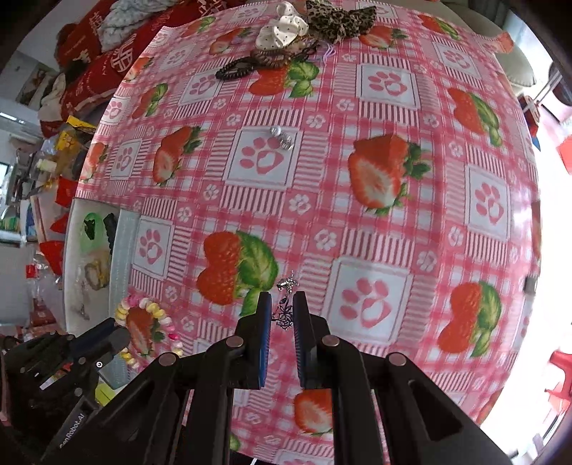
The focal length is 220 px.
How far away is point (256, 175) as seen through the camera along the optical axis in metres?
0.215

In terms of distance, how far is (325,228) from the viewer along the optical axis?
0.637 feet

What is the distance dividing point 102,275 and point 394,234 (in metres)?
0.398

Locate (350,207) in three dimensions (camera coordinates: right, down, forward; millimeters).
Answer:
(63, -33, 189)

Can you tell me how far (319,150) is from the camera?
200 millimetres

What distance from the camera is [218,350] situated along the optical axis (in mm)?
73

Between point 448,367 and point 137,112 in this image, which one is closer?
point 448,367

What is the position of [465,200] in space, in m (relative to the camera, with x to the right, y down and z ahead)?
(0.184, -0.043, 0.158)

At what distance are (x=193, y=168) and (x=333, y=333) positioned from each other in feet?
0.766

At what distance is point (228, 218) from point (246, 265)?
5.2 centimetres

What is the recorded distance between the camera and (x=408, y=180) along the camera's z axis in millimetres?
176

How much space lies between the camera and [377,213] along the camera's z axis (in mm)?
182

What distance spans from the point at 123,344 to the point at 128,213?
0.176m

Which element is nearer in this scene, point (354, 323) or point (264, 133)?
point (354, 323)

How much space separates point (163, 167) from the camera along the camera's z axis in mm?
251

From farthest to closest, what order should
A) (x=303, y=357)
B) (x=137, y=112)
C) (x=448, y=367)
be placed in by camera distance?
(x=137, y=112) > (x=448, y=367) > (x=303, y=357)

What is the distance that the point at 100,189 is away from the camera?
297 millimetres

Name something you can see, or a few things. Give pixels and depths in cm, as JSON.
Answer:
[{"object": "silver earring", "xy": [286, 304], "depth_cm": 12.6}]
